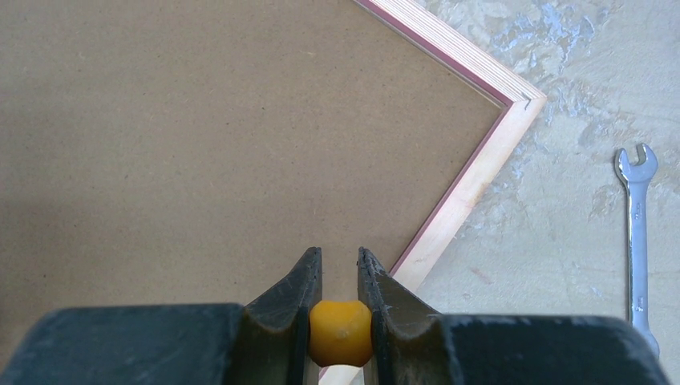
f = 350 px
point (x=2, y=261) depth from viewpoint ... 19 cm.
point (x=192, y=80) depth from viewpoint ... 20 cm.
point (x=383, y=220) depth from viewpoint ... 20 cm.
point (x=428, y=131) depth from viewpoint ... 21 cm.
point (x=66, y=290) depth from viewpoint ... 19 cm.
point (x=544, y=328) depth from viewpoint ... 3 cm.
